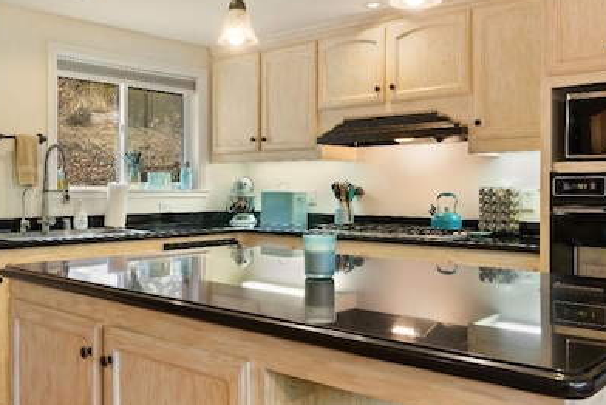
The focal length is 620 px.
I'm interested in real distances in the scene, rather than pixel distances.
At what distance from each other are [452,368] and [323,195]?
3777mm

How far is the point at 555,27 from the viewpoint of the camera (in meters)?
3.01

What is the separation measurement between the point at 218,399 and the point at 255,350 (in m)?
0.17

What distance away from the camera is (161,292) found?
62.8 inches

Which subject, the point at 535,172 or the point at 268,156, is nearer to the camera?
the point at 535,172

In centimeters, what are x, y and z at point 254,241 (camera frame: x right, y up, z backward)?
(-35, -28, -440)

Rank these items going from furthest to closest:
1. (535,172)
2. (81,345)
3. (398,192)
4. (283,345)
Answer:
(398,192), (535,172), (81,345), (283,345)

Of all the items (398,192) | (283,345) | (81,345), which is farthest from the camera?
(398,192)

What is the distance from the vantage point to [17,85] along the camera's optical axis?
149 inches

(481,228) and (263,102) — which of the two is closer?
(481,228)

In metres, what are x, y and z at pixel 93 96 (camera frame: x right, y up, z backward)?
(-1.46, 0.74, -4.29)

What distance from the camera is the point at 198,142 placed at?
4.95 meters

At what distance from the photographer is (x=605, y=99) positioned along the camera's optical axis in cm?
291

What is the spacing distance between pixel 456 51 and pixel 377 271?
2.13m

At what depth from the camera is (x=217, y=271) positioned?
1.97 m

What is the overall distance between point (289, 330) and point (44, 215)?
3.07 m

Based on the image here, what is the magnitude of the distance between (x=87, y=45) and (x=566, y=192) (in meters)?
3.11

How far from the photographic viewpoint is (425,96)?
152 inches

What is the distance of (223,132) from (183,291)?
134 inches

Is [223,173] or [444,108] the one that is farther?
[223,173]

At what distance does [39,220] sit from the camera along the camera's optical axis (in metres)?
3.87

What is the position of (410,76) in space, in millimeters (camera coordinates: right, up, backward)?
(673, 792, -3941)

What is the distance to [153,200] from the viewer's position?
4571 mm
